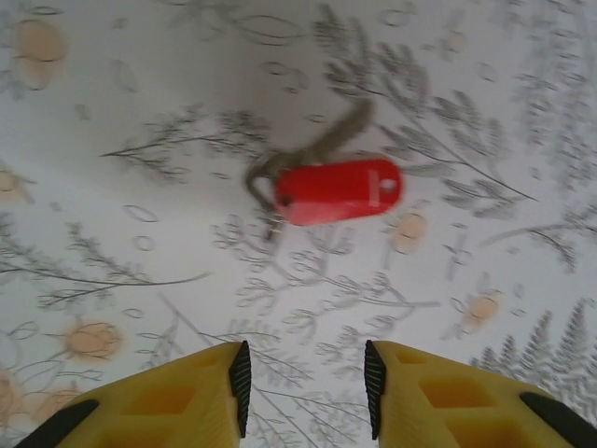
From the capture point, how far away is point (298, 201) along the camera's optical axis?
129mm

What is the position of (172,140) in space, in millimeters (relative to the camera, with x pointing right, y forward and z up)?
(-44, 122, 28)

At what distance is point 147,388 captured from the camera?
0.070m

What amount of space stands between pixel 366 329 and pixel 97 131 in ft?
0.425

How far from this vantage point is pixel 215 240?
13.6cm

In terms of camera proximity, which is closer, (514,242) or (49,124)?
(49,124)

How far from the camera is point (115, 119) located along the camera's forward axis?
0.117m

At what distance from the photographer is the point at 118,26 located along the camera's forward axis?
109 millimetres

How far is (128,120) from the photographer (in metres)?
0.118

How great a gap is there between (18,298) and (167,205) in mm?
67

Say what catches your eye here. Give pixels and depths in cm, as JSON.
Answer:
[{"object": "red key", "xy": [340, 191], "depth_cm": 13.1}]

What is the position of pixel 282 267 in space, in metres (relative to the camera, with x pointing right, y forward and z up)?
(-0.008, 0.144, -0.017)

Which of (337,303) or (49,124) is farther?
(337,303)

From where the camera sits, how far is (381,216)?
0.143 meters

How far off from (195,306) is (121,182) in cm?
5.5

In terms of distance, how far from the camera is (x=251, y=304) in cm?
14.8
